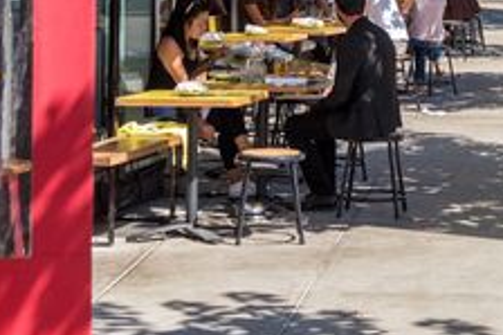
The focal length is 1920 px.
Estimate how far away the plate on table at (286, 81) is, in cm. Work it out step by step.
Opposite edges: (264, 80), (308, 82)
Real span ≈ 31.6 cm
Span in the image = √((308 - 264)² + (82 - 80)²) = 44 px
Depth = focal length × real span / span in the image = 1920 × 31.6 / 44 = 1378.9 cm
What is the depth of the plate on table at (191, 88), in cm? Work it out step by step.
Opposite edges: (174, 91), (208, 85)
Real span ≈ 22.4 cm
Span in the image = √((208 - 174)² + (91 - 85)²) = 35 px
Depth = focal length × real span / span in the image = 1920 × 22.4 / 35 = 1228.8 cm
